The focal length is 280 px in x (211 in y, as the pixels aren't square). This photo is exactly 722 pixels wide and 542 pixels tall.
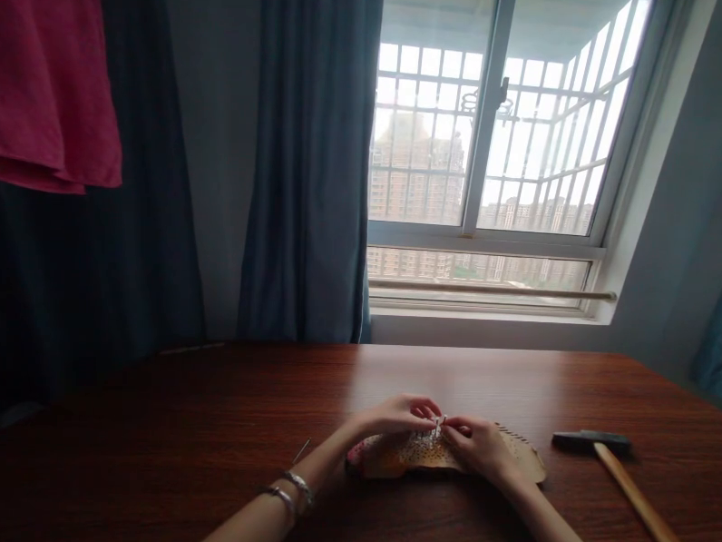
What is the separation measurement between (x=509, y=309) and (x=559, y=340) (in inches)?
11.76

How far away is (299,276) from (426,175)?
1.151 meters

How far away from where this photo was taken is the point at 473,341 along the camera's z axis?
1139 millimetres

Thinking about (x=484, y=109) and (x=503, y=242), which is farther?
(x=503, y=242)

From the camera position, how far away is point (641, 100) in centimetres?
78.6

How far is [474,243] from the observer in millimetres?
1003

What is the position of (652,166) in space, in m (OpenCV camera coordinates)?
(0.985, -0.474, 0.786)

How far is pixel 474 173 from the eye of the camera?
0.910 meters

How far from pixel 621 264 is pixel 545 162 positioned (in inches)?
38.77

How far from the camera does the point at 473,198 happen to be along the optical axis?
3.077ft

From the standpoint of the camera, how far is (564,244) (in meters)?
1.015

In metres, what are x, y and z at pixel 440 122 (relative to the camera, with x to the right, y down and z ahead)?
(0.431, -1.066, 1.486)

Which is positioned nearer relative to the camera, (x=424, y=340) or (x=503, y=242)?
(x=503, y=242)

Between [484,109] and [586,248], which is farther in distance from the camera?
[586,248]

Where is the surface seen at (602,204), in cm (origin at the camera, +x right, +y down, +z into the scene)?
(94.4, -35.2, 95.2)

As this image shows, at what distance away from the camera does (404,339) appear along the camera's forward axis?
1.092 metres

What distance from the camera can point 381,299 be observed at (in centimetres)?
113.7

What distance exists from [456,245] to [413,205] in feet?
2.435

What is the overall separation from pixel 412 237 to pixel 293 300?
49.2 centimetres

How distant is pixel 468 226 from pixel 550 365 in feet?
2.833

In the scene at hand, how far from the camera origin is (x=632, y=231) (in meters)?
0.864
